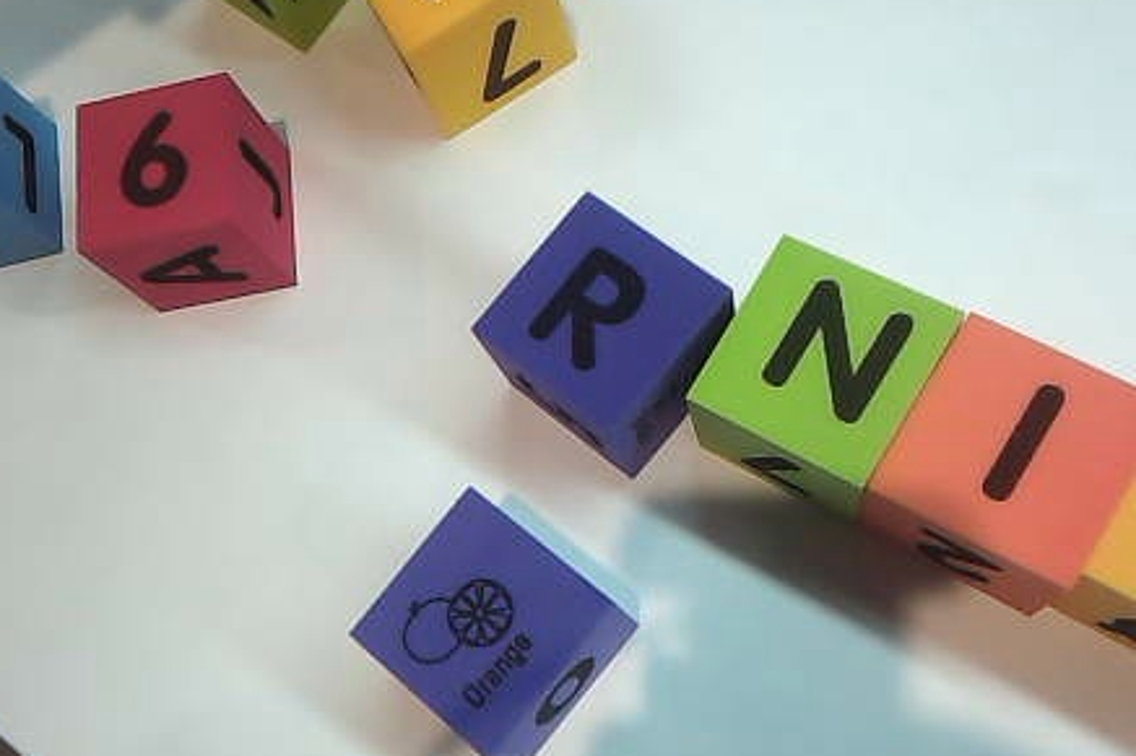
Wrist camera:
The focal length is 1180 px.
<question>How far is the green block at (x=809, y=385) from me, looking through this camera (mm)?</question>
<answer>Maybe 305 mm.</answer>
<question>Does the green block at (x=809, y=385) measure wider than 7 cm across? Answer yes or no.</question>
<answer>no</answer>
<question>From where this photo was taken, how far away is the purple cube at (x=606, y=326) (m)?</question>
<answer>It's roughly 0.323 m from the lens.</answer>
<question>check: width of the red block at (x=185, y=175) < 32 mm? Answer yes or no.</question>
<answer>no</answer>
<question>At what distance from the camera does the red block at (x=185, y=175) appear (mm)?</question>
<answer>The red block at (x=185, y=175) sits about 368 mm away.</answer>
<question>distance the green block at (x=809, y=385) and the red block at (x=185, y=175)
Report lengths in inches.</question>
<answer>Somewhere around 7.9 in.</answer>
